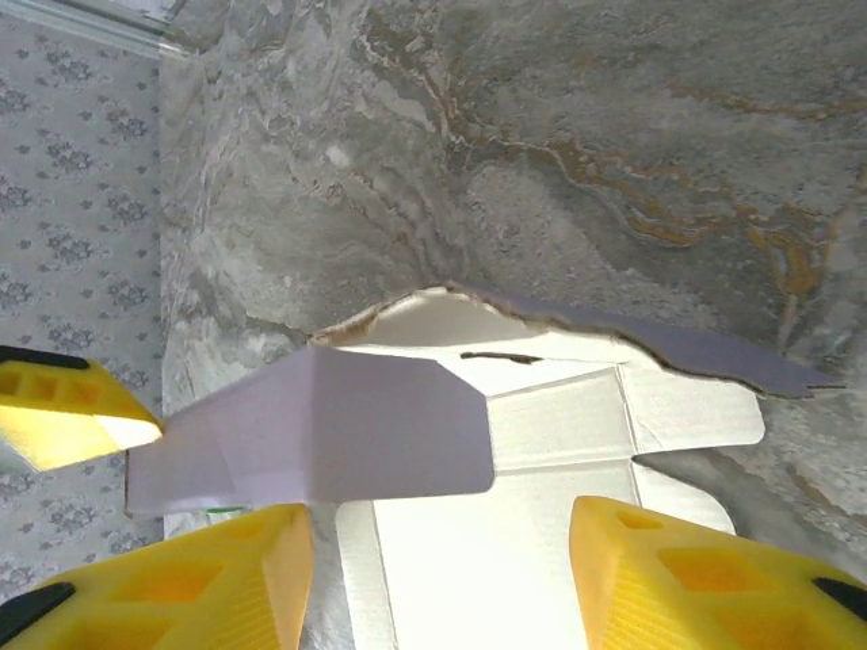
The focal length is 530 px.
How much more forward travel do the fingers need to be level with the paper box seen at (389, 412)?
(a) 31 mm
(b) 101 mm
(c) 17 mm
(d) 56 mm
d
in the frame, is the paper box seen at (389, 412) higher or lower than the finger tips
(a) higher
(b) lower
a
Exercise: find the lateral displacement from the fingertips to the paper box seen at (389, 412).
14 mm to the left
